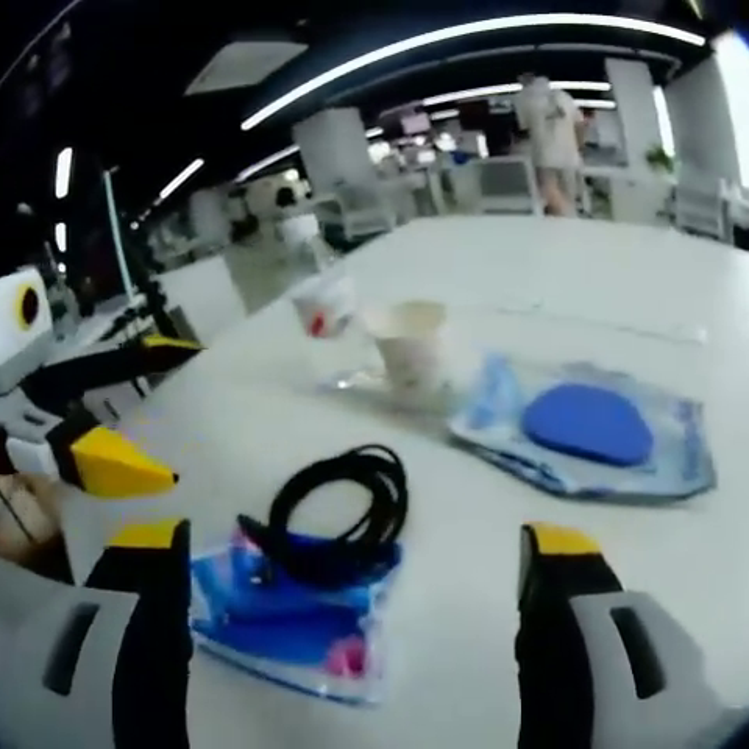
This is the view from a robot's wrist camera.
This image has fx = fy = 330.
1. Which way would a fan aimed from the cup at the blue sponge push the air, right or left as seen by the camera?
right
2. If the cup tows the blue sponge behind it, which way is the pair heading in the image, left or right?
left
